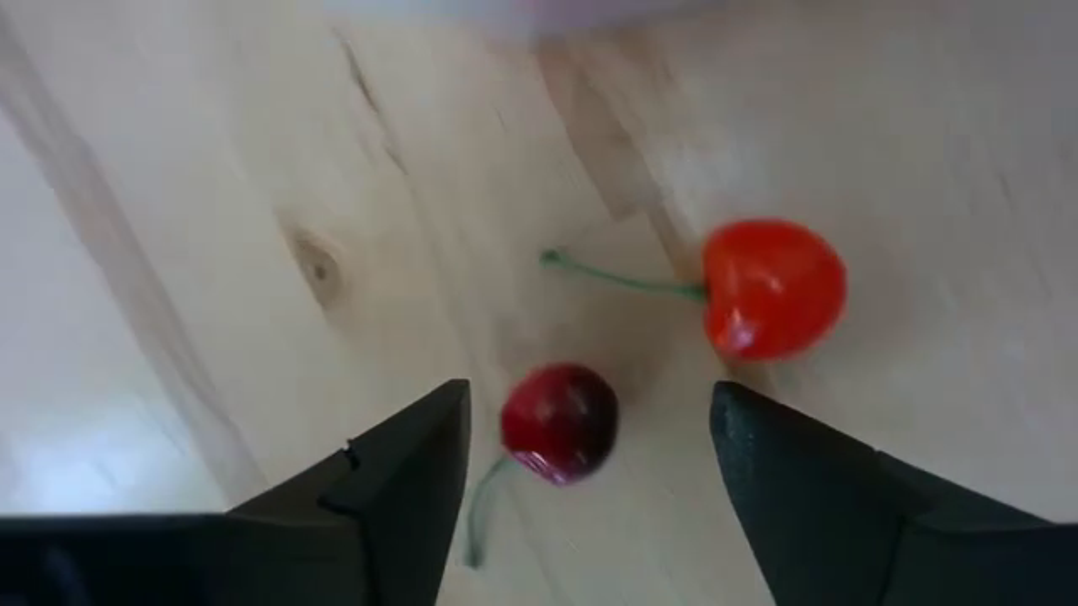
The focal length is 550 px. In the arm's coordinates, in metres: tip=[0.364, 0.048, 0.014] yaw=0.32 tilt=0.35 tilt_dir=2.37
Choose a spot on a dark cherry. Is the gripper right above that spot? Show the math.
Dark cherry: at (560, 423)
Spot straight below the gripper: (594, 402)
Gap right in the picture ~ -0.006 m
Gap up in the picture ~ -0.002 m
Picture right, in the arm's axes = (cos(yaw), sin(yaw)) = (cos(0.32), sin(0.32)) = (0.949, 0.315)
Picture up, in the arm's axes = (-sin(yaw), cos(yaw)) = (-0.315, 0.949)
Move = gap right * picture right + gap up * picture up = -0.006 * (0.949, 0.315) + (-0.002) * (-0.315, 0.949) = (-0.005, -0.004) m
Target = tip + move = (0.364, 0.048) + (-0.005, -0.004) = (0.359, 0.044) m
Distance to move = sqrt((-0.005)**2 + (-0.004)**2) = 0.006 m
Lined up (within 0.02 m)? 0.006 < 0.02, so yes
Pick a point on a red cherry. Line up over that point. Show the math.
Red cherry: at (773, 287)
Spot straight below the gripper: (594, 402)
Gap right in the picture ~ 0.032 m
Gap up in the picture ~ 0.023 m
Picture right, in the arm's axes = (cos(yaw), sin(yaw)) = (cos(0.32), sin(0.32)) = (0.949, 0.315)
Picture up, in the arm's axes = (-sin(yaw), cos(yaw)) = (-0.315, 0.949)
Move = gap right * picture right + gap up * picture up = 0.032 * (0.949, 0.315) + 0.023 * (-0.315, 0.949) = (0.023, 0.032) m
Target = tip + move = (0.364, 0.048) + (0.023, 0.032) = (0.387, 0.080) m
Distance to move = sqrt(0.023**2 + 0.032**2) = 0.039 m
Lined up already (within 0.02 m)? 0.039 >= 0.02, so no
